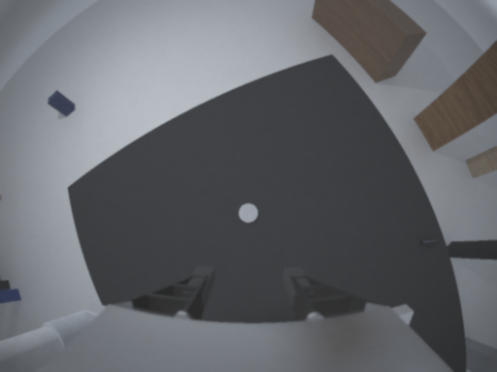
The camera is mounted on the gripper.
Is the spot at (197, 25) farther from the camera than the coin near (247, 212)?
Yes.
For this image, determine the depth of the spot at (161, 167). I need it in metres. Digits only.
0.315
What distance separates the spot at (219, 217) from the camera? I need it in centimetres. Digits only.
29.4
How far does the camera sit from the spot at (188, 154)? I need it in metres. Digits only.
0.316
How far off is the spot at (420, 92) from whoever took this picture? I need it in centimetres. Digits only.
130.4
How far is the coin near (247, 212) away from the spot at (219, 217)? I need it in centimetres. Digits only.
4.1
